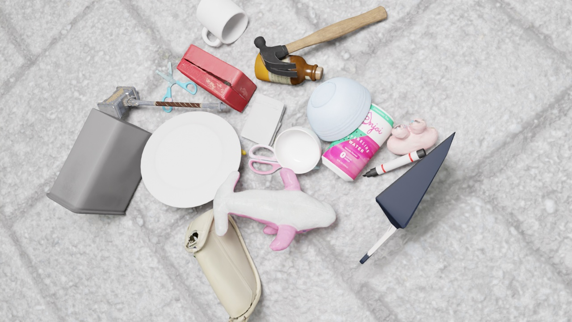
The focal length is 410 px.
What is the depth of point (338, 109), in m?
0.853
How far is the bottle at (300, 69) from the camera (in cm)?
96.6
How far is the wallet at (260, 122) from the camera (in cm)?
98.5
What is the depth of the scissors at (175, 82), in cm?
106.2
